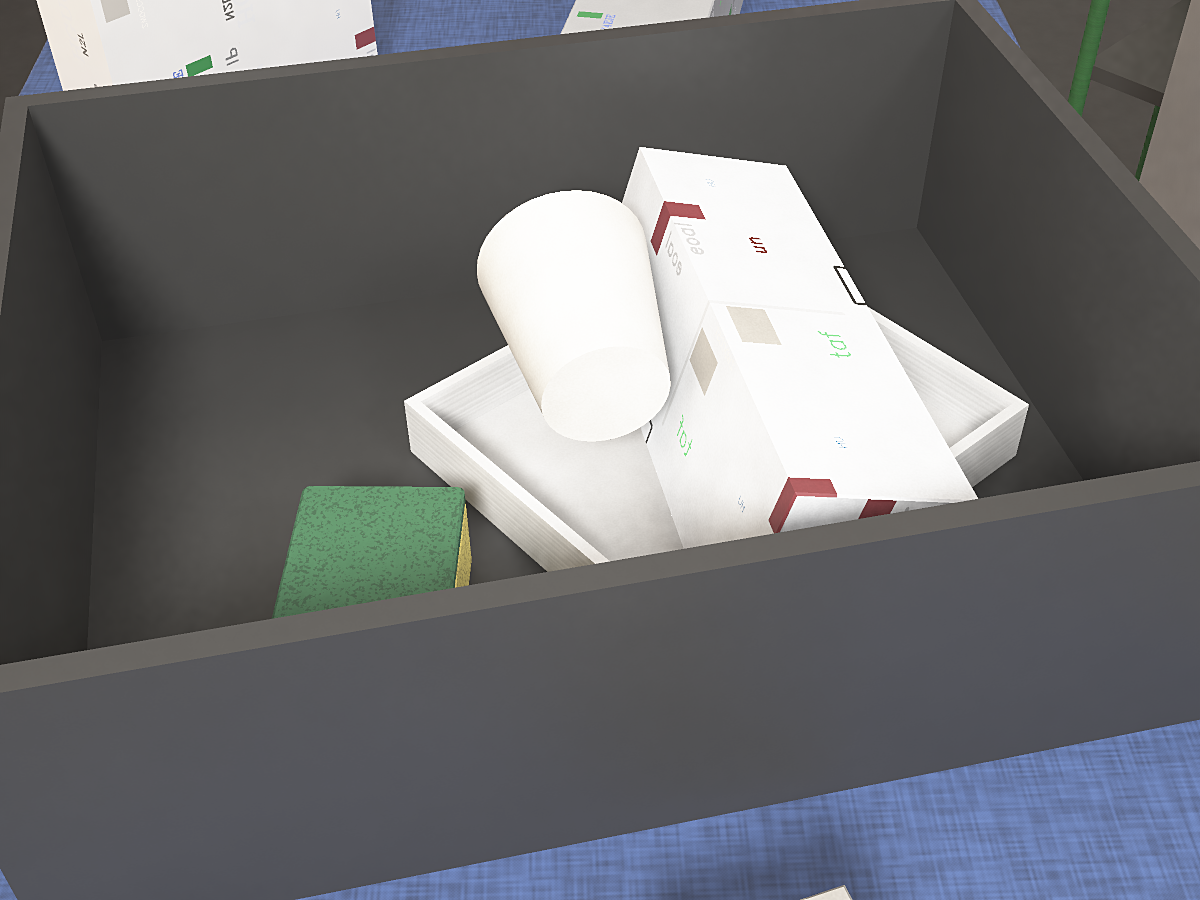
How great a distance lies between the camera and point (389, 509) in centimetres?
51.1

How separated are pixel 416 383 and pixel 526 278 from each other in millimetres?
112

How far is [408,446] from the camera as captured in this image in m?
0.591

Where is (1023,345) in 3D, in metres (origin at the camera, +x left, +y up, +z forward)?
(-0.177, 0.044, 0.606)

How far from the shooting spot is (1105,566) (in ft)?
1.381

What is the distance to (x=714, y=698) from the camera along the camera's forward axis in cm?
42.3

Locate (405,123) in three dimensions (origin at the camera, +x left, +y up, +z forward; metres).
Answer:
(0.081, 0.136, 0.602)

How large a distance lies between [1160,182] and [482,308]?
0.720 meters

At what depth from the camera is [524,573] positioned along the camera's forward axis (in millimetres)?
540

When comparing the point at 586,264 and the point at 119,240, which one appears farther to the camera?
the point at 119,240

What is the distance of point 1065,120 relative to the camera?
0.547 metres

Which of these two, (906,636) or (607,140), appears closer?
(906,636)

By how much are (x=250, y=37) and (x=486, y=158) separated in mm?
189

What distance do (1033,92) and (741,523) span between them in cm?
22.1

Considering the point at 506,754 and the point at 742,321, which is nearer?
the point at 506,754

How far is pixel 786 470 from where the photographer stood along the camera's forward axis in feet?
1.479

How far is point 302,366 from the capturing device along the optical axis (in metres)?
0.628
